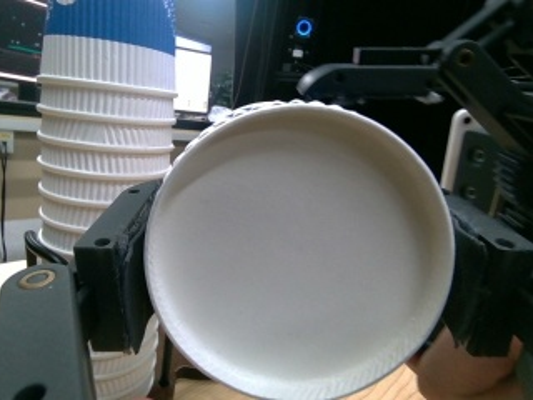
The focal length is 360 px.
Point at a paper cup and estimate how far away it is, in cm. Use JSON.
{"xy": [298, 254], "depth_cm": 8.7}
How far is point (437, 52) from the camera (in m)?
0.113
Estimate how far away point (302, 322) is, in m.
0.087
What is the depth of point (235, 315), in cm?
8.7
